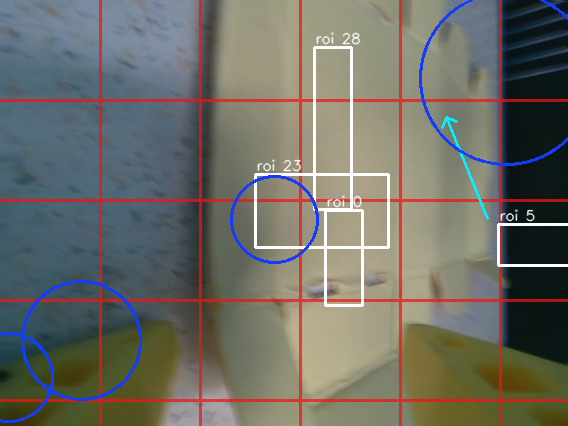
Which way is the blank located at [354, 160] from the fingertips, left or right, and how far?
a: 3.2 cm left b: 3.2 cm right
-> b
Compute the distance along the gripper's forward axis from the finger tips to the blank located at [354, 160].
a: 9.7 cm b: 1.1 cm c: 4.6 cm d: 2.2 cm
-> a
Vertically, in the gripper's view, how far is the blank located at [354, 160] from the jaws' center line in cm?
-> 1.8 cm up
